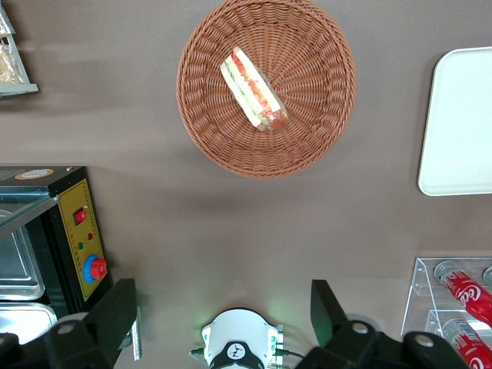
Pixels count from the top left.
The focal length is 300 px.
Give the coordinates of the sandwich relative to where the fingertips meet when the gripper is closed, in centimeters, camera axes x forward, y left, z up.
(27.8, -2.1, 19.8)

